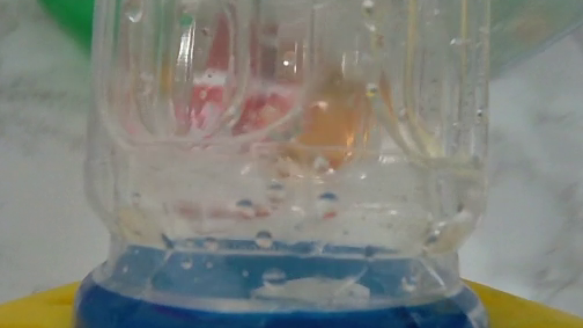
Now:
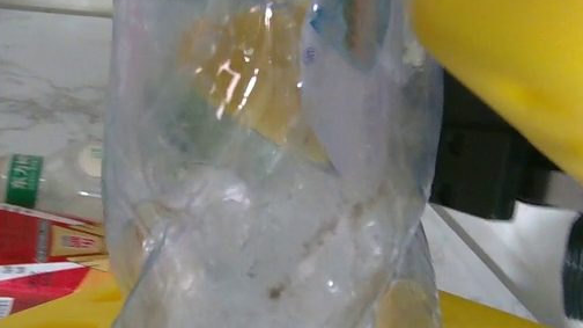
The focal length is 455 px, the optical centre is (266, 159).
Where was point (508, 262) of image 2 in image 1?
out of view
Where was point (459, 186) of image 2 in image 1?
moved
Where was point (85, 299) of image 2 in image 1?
on the gripper
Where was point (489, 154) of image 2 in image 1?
out of view
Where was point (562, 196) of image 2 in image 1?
out of view
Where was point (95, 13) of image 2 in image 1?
out of view
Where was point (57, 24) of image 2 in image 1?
out of view
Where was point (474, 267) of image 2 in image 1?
out of view
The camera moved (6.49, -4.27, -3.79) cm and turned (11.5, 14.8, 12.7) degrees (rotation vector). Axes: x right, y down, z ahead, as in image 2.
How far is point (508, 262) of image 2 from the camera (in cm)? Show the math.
Same point in image 1: out of view, so can't triangulate
Estimated depth ≈ 64.6 cm
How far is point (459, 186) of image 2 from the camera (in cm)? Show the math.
Same point in image 1: it moved, so can't triangulate
Estimated depth ≈ 13.2 cm
